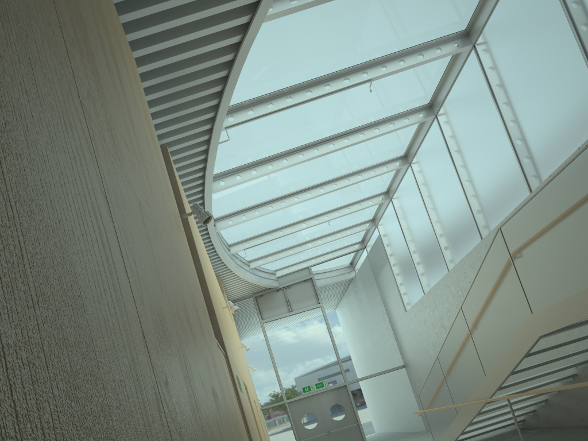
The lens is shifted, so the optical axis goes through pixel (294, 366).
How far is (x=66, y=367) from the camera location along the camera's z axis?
54cm

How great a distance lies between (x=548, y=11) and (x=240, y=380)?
18.7 feet

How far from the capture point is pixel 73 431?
0.51 m

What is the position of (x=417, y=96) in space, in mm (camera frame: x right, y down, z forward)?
(2174, -4751, 8572)

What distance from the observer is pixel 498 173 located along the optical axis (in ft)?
25.2

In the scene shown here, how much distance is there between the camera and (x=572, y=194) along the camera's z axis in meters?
4.10

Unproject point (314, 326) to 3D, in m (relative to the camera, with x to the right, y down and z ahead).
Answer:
(0.64, -1.26, 15.38)

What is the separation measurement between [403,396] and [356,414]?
1.59 metres

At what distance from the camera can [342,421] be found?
15035 millimetres

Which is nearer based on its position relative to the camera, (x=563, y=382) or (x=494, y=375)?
(x=494, y=375)

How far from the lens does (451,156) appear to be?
8922mm

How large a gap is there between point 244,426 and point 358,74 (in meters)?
5.85

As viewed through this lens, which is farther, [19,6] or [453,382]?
[453,382]

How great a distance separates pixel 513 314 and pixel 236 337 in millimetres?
6641

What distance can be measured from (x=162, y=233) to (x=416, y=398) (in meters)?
13.9

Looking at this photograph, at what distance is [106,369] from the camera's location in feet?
2.23

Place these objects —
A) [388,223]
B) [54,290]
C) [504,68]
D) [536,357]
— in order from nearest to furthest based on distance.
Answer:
[54,290] < [504,68] < [536,357] < [388,223]

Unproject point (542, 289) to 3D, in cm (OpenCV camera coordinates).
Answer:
(247, -77, 485)

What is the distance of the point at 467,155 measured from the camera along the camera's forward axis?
8.40 meters

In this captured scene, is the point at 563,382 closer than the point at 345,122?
Yes

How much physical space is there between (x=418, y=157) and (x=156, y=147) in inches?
336

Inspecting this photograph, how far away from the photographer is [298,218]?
12.0m

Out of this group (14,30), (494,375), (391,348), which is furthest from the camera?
(391,348)
